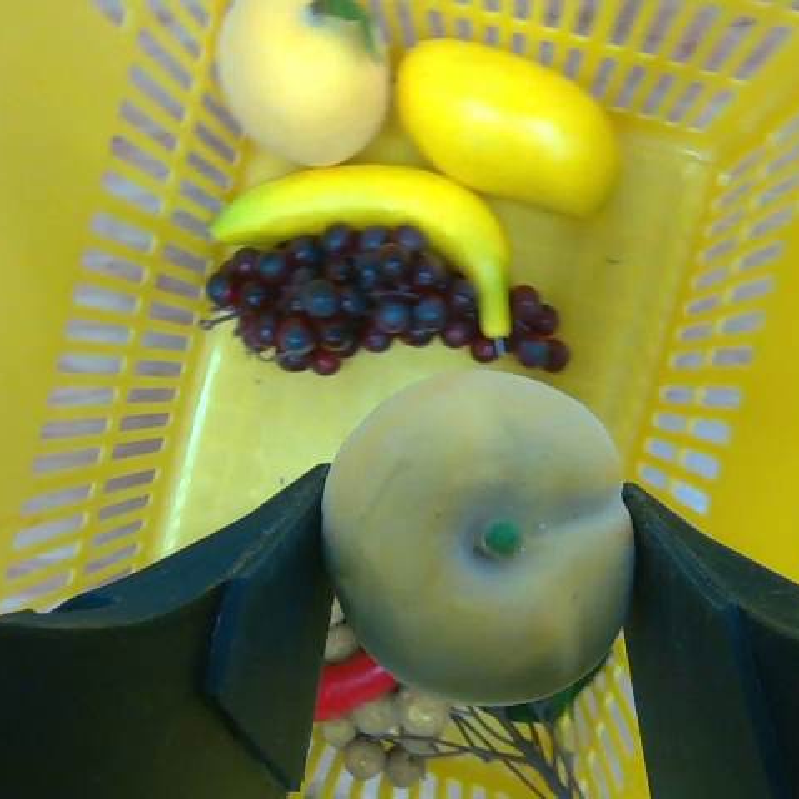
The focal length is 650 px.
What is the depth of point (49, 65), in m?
0.22
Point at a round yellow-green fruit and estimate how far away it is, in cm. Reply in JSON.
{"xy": [473, 525], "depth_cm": 11.0}
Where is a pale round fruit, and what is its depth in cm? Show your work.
Pixel: (302, 75)
Edges: (218, 83), (390, 83)
Size in the image = 390 - 218 = 172 px
Real size ≈ 8.0 cm
Depth = focal length · real size / size in the image = 650 · 8.0 / 172 = 30.2 cm
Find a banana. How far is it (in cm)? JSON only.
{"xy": [377, 207], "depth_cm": 32.9}
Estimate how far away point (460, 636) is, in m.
0.11
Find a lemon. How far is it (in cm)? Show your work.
Pixel: (506, 122)
Edges: (395, 96), (617, 155)
Size in the image = √((617 - 395)² + (155 - 96)²) = 230 px
Real size ≈ 11.3 cm
Depth = focal length · real size / size in the image = 650 · 11.3 / 230 = 31.9 cm
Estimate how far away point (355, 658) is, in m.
0.31
